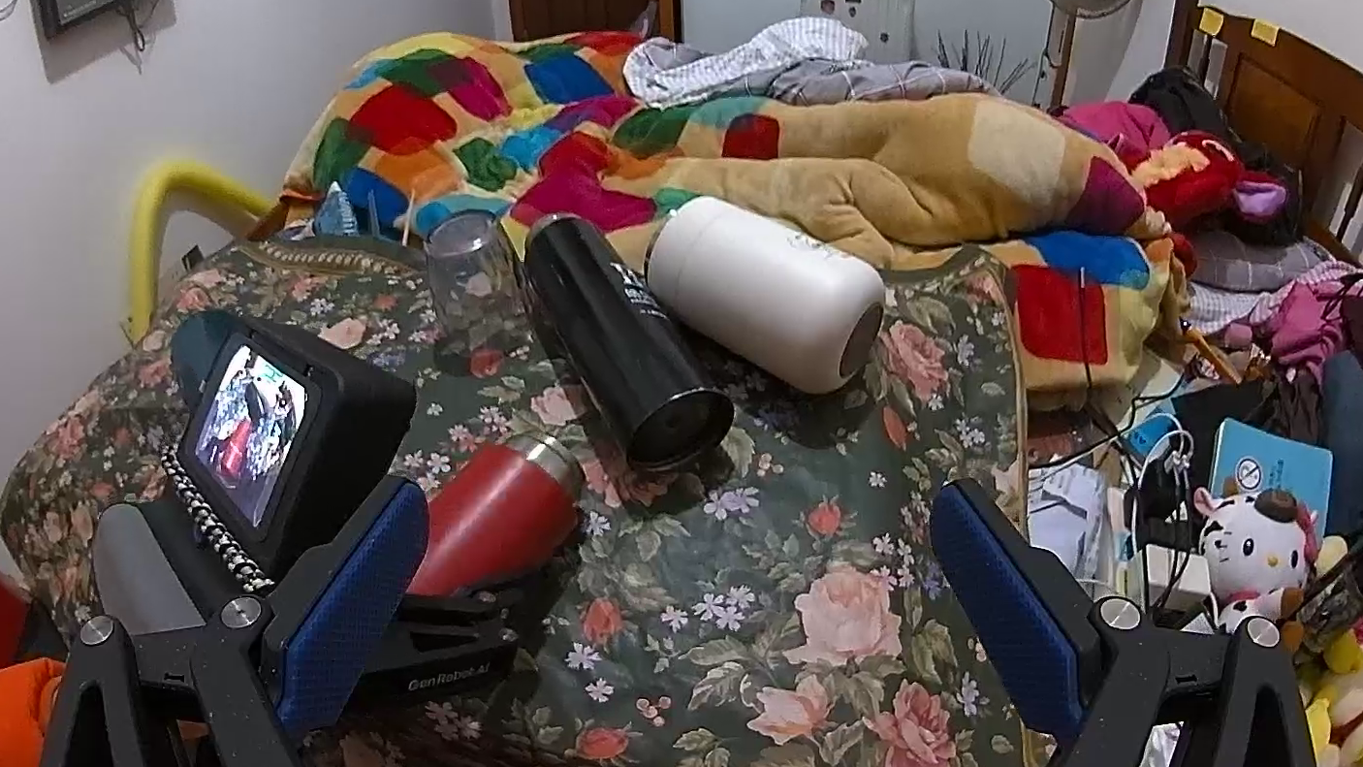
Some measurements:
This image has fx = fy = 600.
When pixel columns are numbered from the right, which object has the smaller column index, the white tumbler at 786,301 or the red flask at 506,510? Answer in JSON.
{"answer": "the white tumbler"}
If the photo is rotated 90 degrees clockwise, which ends up farther right: the white tumbler at 786,301 or the red flask at 506,510? Answer in JSON.
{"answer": "the white tumbler"}
If the gripper ignored the item closer to the image's bottom edge, which of the white tumbler at 786,301 or the red flask at 506,510 would it pick? Answer in JSON.
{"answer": "the white tumbler"}
If the red flask at 506,510 were moved slightly rightward in the frame, would it get farther from the white tumbler at 786,301 in the image? Answer in JSON.
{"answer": "no"}
